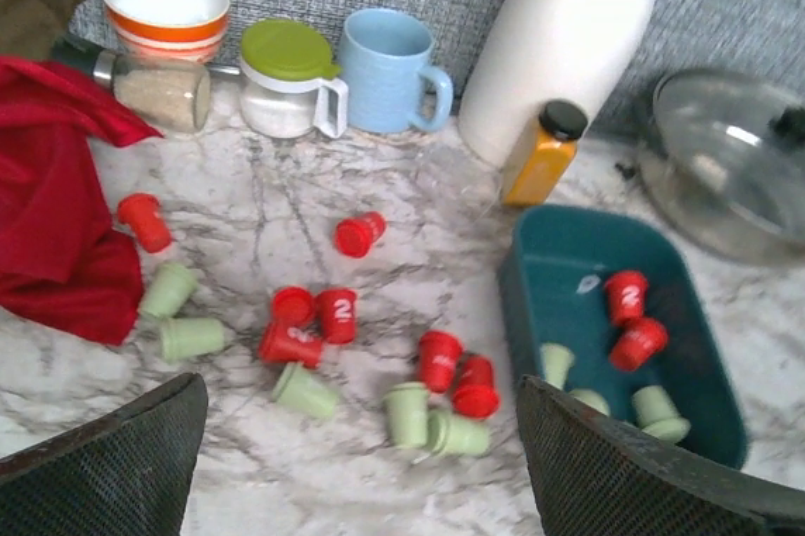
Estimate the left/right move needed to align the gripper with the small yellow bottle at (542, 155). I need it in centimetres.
Right by 17.1 cm.
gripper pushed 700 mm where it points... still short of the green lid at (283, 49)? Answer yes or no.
No.
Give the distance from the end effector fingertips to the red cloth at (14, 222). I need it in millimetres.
304 mm.
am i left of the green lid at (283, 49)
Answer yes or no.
No.
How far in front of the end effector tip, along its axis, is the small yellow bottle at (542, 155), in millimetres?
362 mm.
